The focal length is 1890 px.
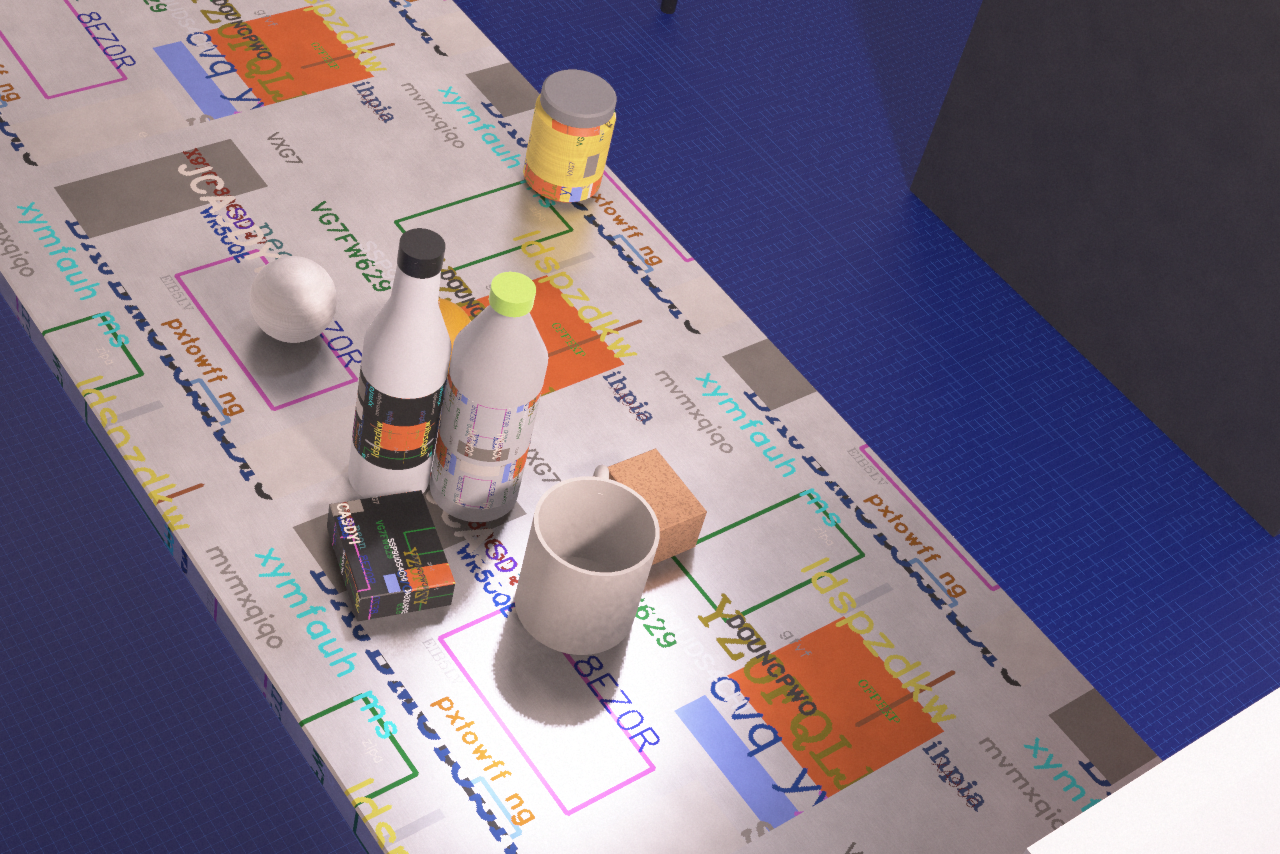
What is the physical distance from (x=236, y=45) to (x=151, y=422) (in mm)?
460

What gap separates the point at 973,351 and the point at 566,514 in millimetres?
1786

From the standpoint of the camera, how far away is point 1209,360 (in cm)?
284.0

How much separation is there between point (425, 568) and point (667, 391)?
290 mm

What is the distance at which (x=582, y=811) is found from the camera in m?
1.236

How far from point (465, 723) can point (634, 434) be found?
304 millimetres

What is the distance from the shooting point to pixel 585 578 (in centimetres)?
125.7

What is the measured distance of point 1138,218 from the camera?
286.0 cm

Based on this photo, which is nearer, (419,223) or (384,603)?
(384,603)

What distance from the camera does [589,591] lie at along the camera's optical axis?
1267 millimetres

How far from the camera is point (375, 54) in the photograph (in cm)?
172.7

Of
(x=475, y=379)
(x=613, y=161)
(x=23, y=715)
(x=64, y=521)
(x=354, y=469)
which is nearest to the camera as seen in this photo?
(x=475, y=379)

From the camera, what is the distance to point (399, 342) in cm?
126.6

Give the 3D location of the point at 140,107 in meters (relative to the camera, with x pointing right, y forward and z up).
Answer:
(-0.426, 1.616, 0.273)

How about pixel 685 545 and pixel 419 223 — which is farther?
pixel 419 223

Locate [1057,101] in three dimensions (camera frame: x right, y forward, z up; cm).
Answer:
(64.2, 291.4, 50.1)

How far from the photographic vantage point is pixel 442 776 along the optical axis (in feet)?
4.047
